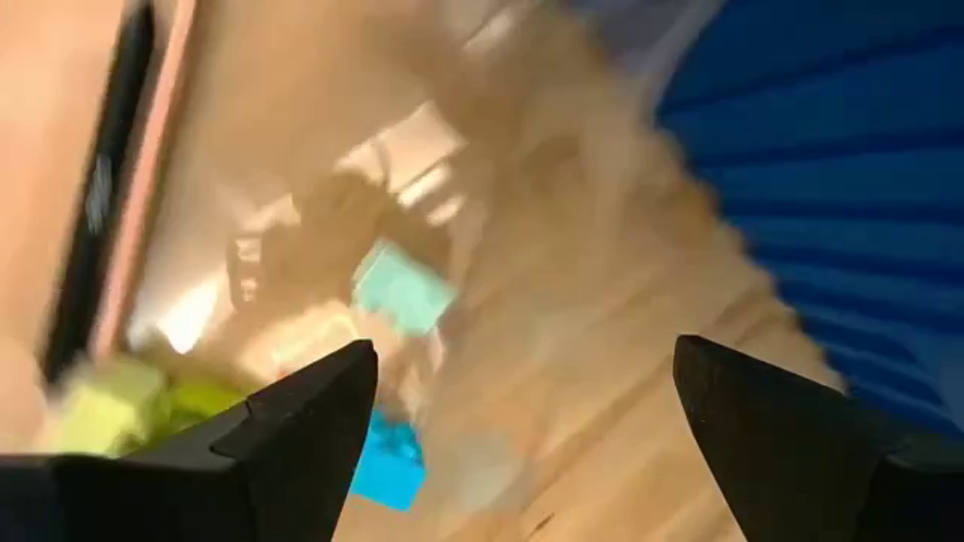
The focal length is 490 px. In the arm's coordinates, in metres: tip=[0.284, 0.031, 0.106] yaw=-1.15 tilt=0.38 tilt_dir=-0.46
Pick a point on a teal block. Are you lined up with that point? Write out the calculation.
Teal block: at (404, 286)
Spot straight below the gripper: (433, 290)
Gap right in the image ≈ -0.012 m
Gap up in the image ≈ 0.002 m
Image right, in the arm's axes = (cos(yaw), sin(yaw)) = (cos(-1.15), sin(-1.15)) = (0.408, -0.913)
Image up, in the arm's axes = (-sin(yaw), cos(yaw)) = (0.913, 0.408)
Move = gap right · image right + gap up · image up = -0.012 · (0.408, -0.913) + 0.002 · (0.913, 0.408) = (-0.003, 0.012) m
Goal = tip + move = (0.284, 0.031) + (-0.003, 0.012) = (0.281, 0.043) m
Length of the move = √((-0.003)² + 0.012²) = 0.012 m
Lined up (within 0.02 m)? 0.012 < 0.02, so yes
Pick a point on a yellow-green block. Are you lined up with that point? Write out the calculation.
Yellow-green block: at (128, 407)
Spot straight below the gripper: (433, 290)
Gap right in the image ≈ -0.119 m
Gap up in the image ≈ -0.038 m
Image right, in the arm's axes = (cos(yaw), sin(yaw)) = (cos(-1.15), sin(-1.15)) = (0.408, -0.913)
Image up, in the arm's axes = (-sin(yaw), cos(yaw)) = (0.913, 0.408)
Move = gap right · image right + gap up · image up = -0.119 · (0.408, -0.913) + (-0.038) · (0.913, 0.408) = (-0.083, 0.093) m
Goal = tip + move = (0.284, 0.031) + (-0.083, 0.093) = (0.201, 0.124) m
Length of the move = √((-0.083)² + 0.093²) = 0.125 m
Lined up (within 0.02 m)? 0.125 ≥ 0.02, so no
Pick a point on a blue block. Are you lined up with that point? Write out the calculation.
Blue block: at (389, 459)
Spot straight below the gripper: (433, 290)
Gap right in the image ≈ -0.023 m
Gap up in the image ≈ -0.069 m
Image right, in the arm's axes = (cos(yaw), sin(yaw)) = (cos(-1.15), sin(-1.15)) = (0.408, -0.913)
Image up, in the arm's axes = (-sin(yaw), cos(yaw)) = (0.913, 0.408)
Move = gap right · image right + gap up · image up = -0.023 · (0.408, -0.913) + (-0.069) · (0.913, 0.408) = (-0.072, -0.007) m
Goal = tip + move = (0.284, 0.031) + (-0.072, -0.007) = (0.212, 0.024) m
Length of the move = √((-0.072)² + (-0.007)²) = 0.072 m
Lined up (within 0.02 m)? 0.072 ≥ 0.02, so no
